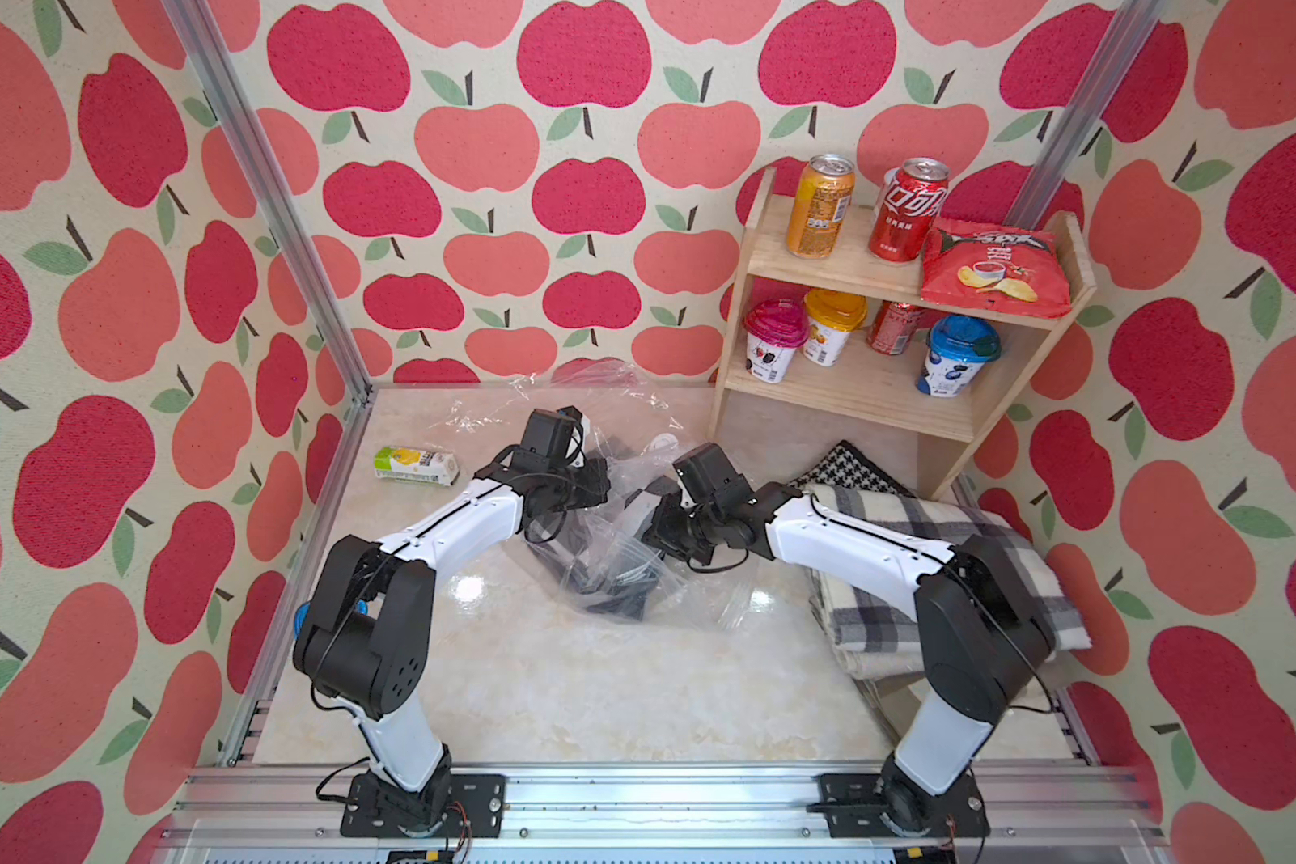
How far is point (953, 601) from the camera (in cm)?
47.0
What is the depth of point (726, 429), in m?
1.173
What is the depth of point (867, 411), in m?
0.912
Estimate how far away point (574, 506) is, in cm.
84.3
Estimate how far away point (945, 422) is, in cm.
89.9
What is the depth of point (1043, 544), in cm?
93.0
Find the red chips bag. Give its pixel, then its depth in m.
(1033, 275), 0.701 m
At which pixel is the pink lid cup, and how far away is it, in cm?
(773, 328), 86.8 cm
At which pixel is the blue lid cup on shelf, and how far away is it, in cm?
(959, 345), 83.8 cm
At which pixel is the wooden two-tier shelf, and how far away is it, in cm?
(927, 345), 86.5 cm
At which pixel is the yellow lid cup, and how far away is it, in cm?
(832, 315), 89.5 cm
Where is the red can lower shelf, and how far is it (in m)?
(891, 328), 0.930 m
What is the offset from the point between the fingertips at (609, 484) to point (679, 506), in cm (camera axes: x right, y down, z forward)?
9.8, 2.3, -10.6
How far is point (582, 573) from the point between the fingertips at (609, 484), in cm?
15.2
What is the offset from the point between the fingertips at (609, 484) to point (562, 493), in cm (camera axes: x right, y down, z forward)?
-6.2, 0.1, -14.1
